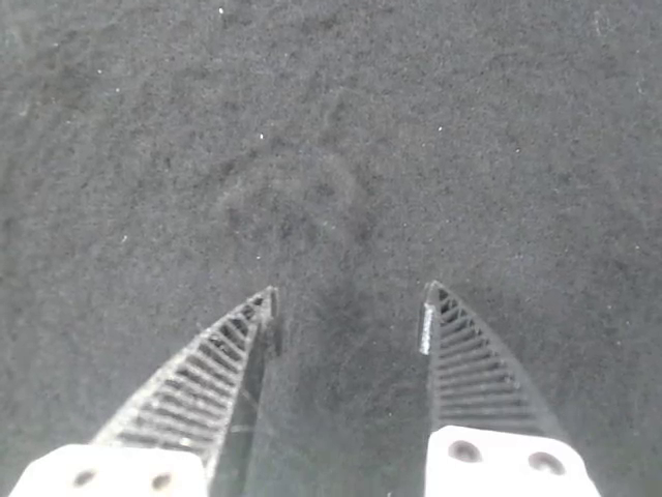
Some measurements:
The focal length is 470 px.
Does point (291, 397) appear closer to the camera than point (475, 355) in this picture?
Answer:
No
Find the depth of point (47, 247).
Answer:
Approximately 14.5 cm
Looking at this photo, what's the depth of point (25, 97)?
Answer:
Approximately 15.1 cm
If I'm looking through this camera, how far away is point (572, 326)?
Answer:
Approximately 14.7 cm
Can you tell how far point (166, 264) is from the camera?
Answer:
Approximately 14.5 cm
